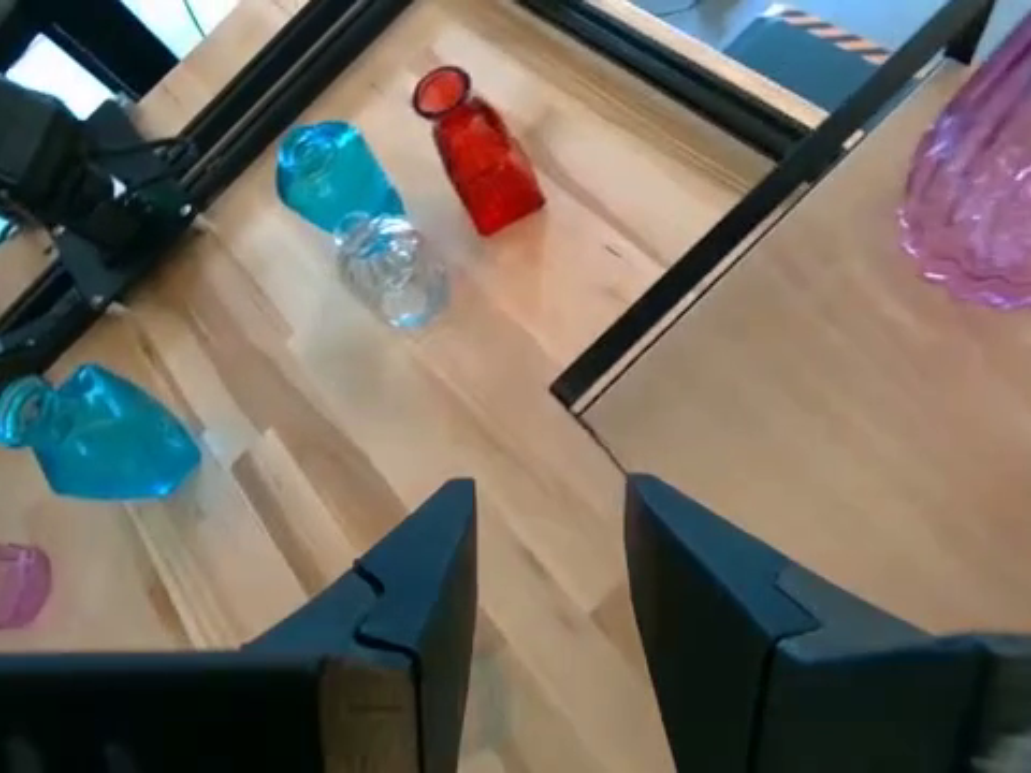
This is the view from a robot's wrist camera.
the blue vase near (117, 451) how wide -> 8 cm or so.
